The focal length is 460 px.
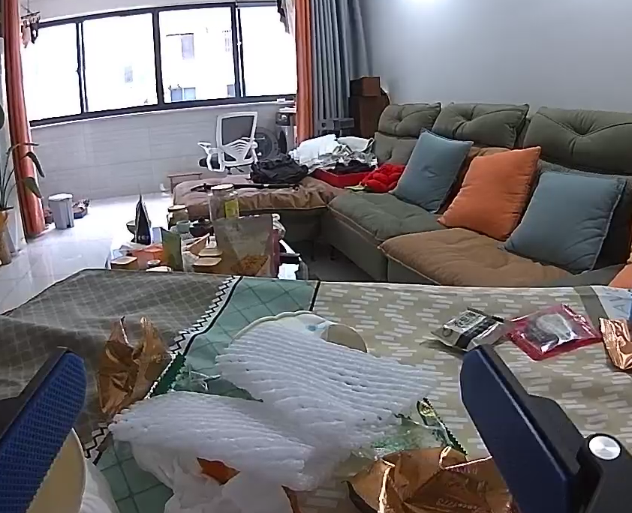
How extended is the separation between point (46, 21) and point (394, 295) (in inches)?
207.57

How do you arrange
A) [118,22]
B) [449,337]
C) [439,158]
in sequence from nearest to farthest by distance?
1. [449,337]
2. [439,158]
3. [118,22]

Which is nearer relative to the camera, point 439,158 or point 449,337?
point 449,337

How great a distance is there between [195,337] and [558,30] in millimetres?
2186

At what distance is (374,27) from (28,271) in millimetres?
3317

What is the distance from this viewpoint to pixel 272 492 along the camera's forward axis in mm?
182

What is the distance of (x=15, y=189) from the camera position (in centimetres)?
301.6

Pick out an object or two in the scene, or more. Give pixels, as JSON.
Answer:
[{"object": "white foam net", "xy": [323, 379]}]

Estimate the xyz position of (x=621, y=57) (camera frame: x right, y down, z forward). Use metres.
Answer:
(1.286, -0.774, 1.463)

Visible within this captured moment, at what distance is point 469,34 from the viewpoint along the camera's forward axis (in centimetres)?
243.3

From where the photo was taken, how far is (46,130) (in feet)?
13.81

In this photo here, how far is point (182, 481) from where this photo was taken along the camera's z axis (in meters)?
0.21

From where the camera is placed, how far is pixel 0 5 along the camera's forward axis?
2673mm

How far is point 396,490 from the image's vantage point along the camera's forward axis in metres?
0.20

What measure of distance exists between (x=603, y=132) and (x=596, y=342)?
1.47 m

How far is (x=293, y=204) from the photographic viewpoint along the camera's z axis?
8.032 feet

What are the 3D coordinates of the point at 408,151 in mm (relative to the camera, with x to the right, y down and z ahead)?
(552, -606, 2632)

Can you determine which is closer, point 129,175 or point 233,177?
point 233,177
